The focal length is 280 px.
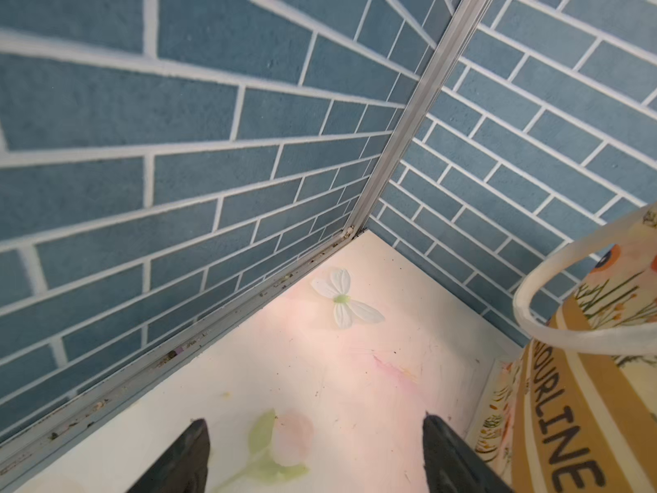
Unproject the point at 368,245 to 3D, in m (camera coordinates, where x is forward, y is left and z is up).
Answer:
(0.544, -0.076, 0.000)

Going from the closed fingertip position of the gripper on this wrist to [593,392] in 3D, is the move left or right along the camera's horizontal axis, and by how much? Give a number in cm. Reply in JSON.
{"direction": "right", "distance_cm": 19.1}

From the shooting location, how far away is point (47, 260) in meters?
0.149

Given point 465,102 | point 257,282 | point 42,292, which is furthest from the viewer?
point 465,102

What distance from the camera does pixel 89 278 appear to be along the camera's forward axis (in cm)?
17.8

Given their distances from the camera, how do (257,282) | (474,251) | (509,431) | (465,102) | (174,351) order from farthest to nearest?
(474,251) > (465,102) > (257,282) > (174,351) > (509,431)

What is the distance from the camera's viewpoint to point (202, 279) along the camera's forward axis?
29.5 centimetres

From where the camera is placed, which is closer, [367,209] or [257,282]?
[257,282]

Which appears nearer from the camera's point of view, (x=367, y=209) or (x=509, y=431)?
(x=509, y=431)

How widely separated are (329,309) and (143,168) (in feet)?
0.893

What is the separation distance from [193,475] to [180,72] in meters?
0.176

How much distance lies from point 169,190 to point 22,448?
9.28 inches

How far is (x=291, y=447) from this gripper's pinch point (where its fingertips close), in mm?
184

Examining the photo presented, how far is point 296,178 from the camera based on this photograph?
332 mm

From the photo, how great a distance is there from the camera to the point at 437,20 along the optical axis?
0.401m

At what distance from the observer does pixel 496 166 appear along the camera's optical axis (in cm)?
49.9

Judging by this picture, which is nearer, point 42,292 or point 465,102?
point 42,292

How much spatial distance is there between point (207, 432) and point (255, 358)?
0.210 metres

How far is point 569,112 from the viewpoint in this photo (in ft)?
1.430

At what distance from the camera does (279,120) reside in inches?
9.75

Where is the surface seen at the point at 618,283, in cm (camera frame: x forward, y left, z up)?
(23.4, -23.5, -2.9)

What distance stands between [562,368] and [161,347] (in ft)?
1.293

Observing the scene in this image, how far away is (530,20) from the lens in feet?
1.409

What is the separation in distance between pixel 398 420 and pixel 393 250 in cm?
32.6

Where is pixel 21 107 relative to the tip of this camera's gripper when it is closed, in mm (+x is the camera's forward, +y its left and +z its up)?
(18, 120, 109)

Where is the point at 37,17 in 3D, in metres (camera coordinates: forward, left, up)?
(0.102, 0.107, 0.078)

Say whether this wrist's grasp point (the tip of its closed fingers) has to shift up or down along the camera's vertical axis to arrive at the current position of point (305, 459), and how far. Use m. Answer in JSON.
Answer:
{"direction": "down", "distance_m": 0.120}
